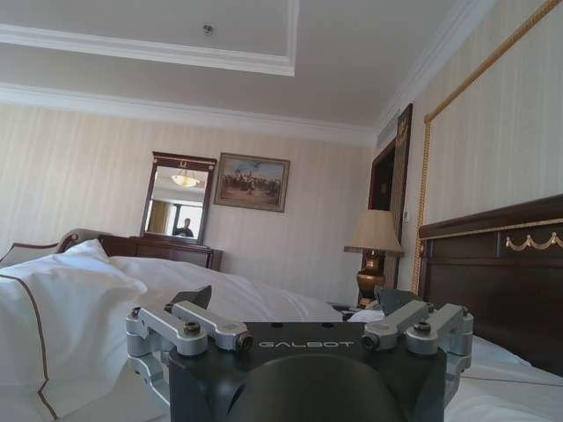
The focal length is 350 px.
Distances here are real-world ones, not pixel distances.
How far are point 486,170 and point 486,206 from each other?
0.553 ft

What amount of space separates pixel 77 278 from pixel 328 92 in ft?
10.024

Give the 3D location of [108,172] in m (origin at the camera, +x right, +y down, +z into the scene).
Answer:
(-1.937, -0.463, 3.936)

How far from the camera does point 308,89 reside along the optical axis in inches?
128.00

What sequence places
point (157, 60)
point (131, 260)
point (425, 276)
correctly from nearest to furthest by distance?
point (131, 260)
point (425, 276)
point (157, 60)

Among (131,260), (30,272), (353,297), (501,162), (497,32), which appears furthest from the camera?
(353,297)

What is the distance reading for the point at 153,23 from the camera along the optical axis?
2741mm

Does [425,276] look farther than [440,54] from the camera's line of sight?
No

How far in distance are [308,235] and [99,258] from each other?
312.5 centimetres

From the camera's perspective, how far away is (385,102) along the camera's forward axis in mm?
3311

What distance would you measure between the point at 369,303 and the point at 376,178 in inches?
72.53

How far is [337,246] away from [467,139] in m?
2.171

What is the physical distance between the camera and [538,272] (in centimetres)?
111.2

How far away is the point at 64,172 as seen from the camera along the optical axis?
3.940m

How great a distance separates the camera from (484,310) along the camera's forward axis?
4.518 feet

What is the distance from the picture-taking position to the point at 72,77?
11.883 ft

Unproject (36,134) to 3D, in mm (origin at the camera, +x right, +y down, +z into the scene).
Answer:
(-2822, -916, 4000)

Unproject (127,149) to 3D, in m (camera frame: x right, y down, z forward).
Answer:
(-1.739, -0.742, 3.970)

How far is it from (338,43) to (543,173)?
5.881ft

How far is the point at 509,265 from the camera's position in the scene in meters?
1.254

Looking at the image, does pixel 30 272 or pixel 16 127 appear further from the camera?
pixel 16 127

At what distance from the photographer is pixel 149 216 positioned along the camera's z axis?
3.825 meters

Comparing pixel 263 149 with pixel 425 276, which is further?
pixel 263 149
